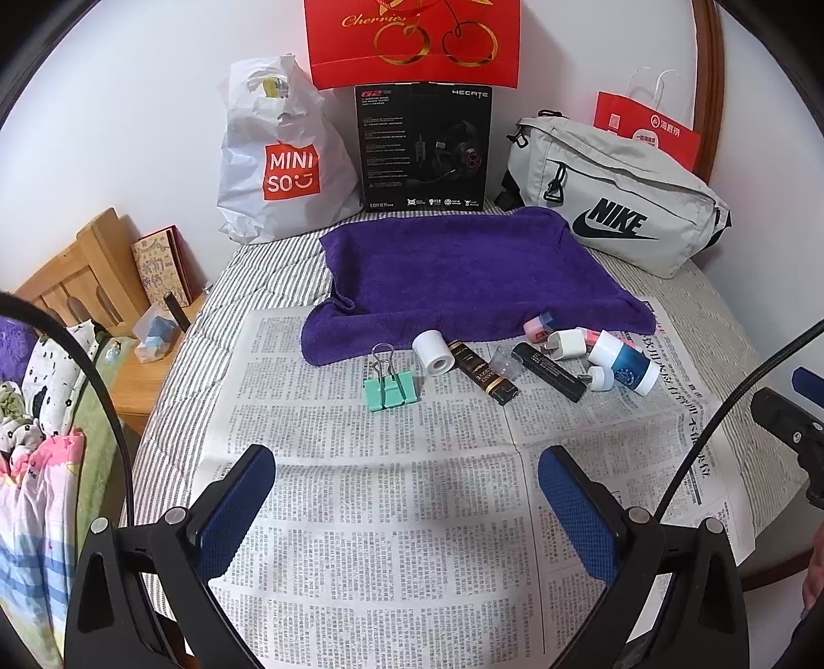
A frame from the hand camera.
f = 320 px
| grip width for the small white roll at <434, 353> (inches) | 1.1 |
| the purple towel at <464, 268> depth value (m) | 0.385 |
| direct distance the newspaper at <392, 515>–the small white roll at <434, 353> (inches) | 5.4 |
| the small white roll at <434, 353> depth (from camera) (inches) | 10.7 |
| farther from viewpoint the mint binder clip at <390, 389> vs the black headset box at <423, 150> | black headset box |
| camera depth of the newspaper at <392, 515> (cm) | 19.8 |
